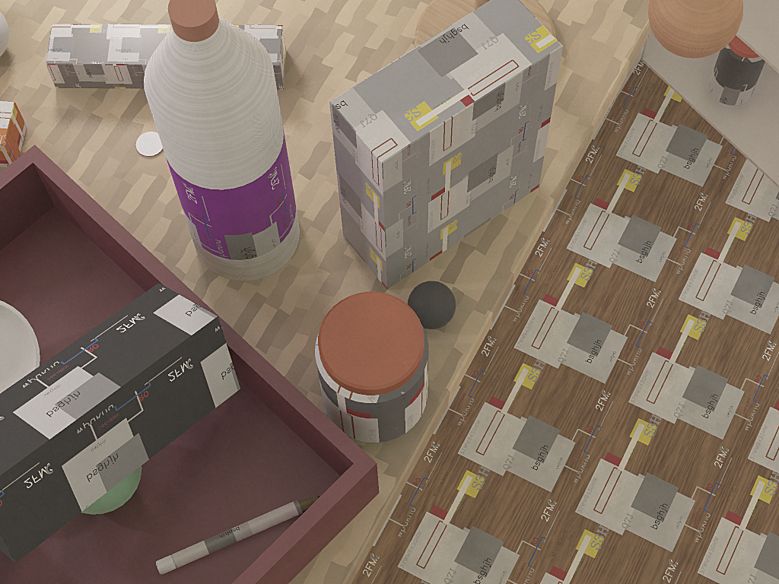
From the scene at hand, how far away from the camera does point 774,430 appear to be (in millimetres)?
2054

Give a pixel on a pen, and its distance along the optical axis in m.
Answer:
[233,535], 1.024 m

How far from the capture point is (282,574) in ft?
3.245

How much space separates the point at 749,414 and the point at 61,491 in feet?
4.499

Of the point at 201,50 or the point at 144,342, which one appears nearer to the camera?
the point at 201,50

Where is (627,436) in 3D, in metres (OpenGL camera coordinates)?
(0.354, -0.215, -2.054)

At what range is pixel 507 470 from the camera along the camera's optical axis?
6.676 ft

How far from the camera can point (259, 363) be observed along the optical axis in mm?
1014

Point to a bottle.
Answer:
(224,141)

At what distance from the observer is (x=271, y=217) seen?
1.049 metres

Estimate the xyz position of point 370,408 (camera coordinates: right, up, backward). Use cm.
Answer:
(-1.3, -8.4, -99.0)

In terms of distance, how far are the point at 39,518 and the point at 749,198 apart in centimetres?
156.0

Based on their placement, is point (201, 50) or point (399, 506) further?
point (399, 506)

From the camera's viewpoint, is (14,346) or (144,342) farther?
(14,346)

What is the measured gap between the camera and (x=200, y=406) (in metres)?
0.992

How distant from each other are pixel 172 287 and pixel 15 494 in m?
0.214

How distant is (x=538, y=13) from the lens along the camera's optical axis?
121.3 cm

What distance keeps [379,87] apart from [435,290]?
0.624 ft

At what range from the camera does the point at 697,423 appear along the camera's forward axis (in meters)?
2.060
